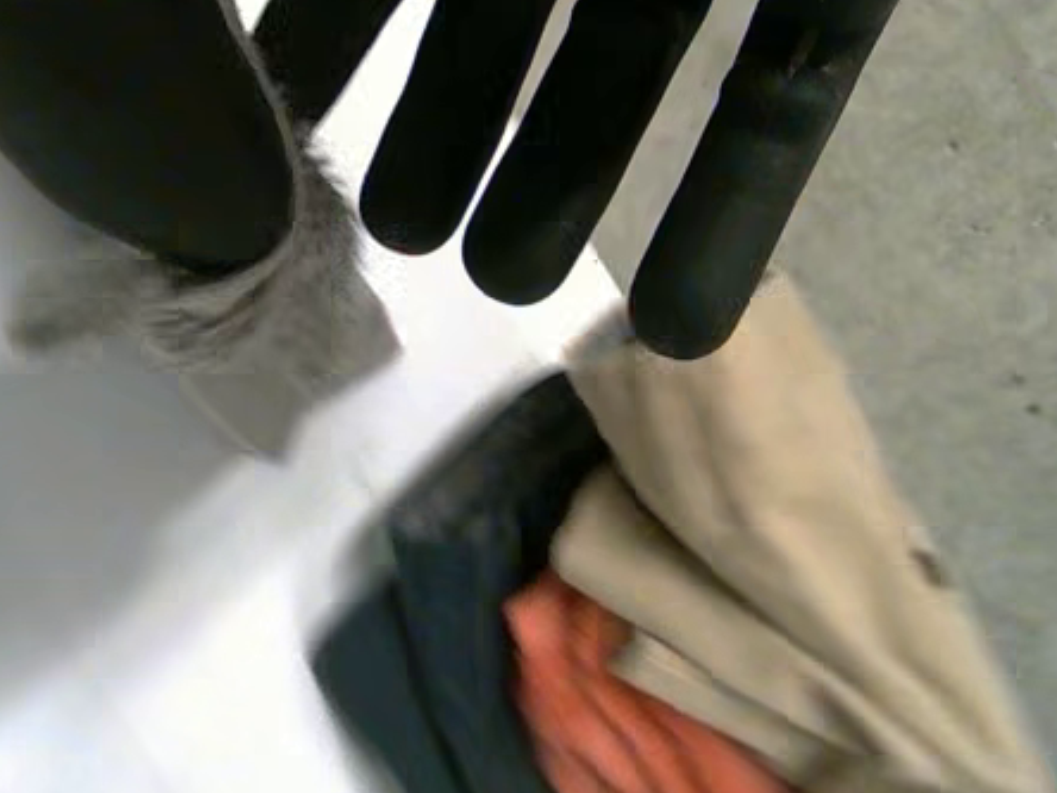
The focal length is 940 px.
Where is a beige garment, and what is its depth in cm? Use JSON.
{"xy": [748, 532], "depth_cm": 25.2}
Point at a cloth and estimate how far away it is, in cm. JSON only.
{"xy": [641, 775], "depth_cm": 29.9}
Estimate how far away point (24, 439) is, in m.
0.31
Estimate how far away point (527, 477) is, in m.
0.38
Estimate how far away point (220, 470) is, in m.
0.36
